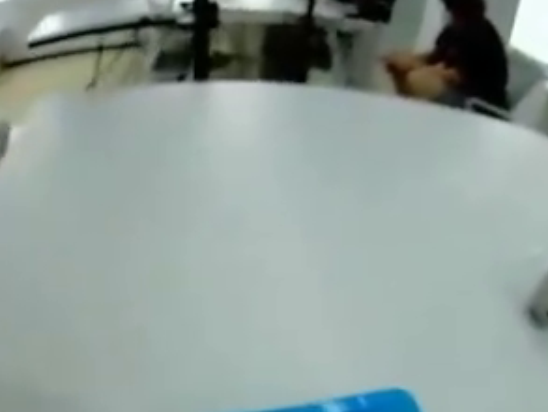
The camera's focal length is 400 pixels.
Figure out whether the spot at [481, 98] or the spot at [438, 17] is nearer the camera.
The spot at [481, 98]
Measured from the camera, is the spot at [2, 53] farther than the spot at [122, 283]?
Yes
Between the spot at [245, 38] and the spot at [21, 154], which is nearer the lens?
The spot at [21, 154]
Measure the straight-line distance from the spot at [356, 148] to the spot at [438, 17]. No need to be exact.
371 centimeters
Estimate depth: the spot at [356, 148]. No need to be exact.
49 centimeters
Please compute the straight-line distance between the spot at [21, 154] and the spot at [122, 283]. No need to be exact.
27 centimeters
